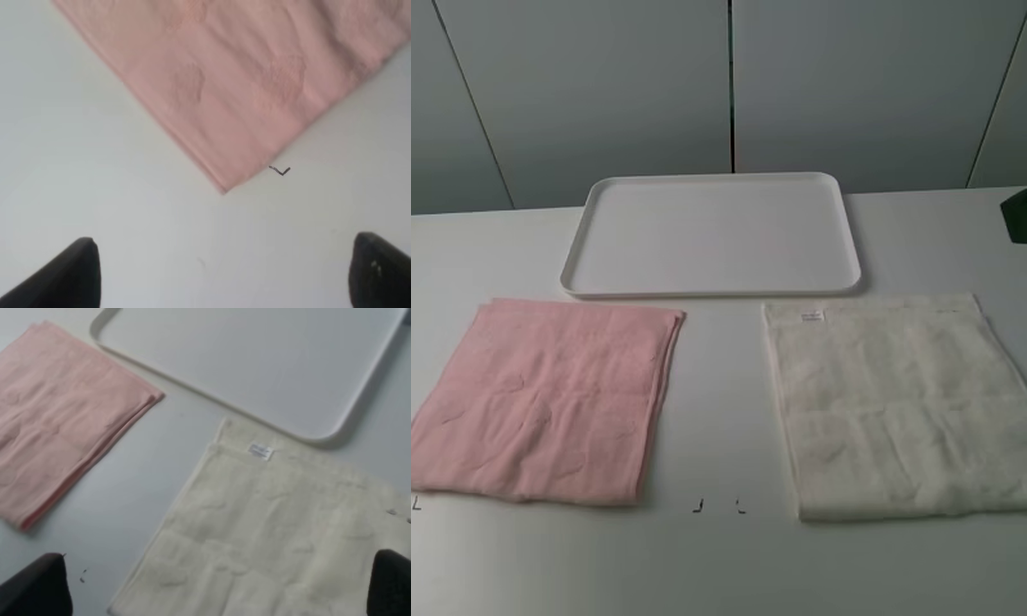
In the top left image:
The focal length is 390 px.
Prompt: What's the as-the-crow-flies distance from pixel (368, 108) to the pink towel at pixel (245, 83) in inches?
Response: 3.3 inches

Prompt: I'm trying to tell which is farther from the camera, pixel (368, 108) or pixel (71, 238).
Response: pixel (71, 238)

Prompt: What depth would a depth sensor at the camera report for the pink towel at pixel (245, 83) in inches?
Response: 10.8 inches

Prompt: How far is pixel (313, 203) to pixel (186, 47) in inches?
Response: 5.6 inches

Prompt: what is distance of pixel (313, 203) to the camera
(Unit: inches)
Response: 11.1 inches

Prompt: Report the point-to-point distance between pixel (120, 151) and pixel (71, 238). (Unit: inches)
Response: 3.2 inches

